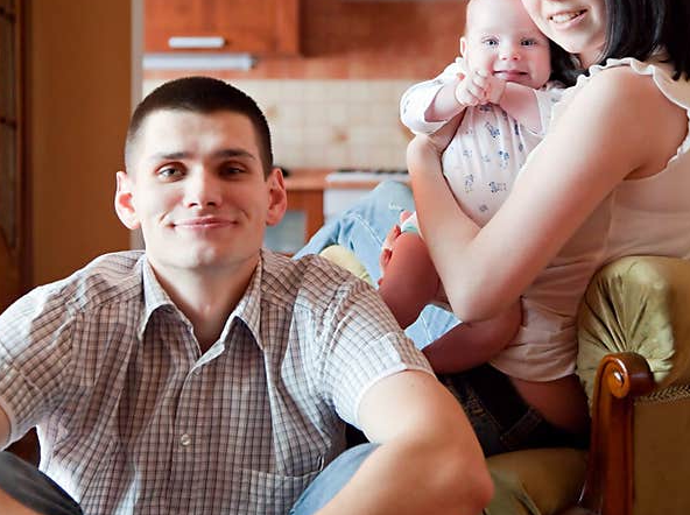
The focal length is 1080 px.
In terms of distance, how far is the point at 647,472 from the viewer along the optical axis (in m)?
1.42

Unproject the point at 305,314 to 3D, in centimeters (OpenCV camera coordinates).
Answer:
(-5, 7, 131)

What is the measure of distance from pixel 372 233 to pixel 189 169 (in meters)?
0.82

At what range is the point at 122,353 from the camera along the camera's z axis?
1.30 meters

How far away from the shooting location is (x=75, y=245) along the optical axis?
4525 millimetres

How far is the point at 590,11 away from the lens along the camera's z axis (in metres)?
1.42

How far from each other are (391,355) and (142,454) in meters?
0.32

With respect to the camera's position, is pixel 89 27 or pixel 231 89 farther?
pixel 89 27

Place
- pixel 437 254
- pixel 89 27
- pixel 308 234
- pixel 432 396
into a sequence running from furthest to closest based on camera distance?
pixel 308 234 → pixel 89 27 → pixel 437 254 → pixel 432 396

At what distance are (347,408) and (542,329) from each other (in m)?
0.37

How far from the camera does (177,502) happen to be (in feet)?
4.25

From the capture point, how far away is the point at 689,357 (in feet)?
4.51

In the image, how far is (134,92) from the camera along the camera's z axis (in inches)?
178

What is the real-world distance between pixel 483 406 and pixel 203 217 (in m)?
0.50

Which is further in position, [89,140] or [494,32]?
[89,140]

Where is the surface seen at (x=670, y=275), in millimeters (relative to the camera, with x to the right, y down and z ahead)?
(408, 23, 1337)

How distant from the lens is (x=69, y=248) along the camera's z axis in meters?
4.53

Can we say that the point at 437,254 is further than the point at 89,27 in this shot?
No

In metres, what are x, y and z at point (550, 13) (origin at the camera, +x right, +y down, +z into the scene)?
(0.28, -0.33, 1.44)

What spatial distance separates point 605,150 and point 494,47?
1.13 feet

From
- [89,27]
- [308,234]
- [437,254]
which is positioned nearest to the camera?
[437,254]

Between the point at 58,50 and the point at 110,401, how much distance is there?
343cm

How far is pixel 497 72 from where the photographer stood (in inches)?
62.5
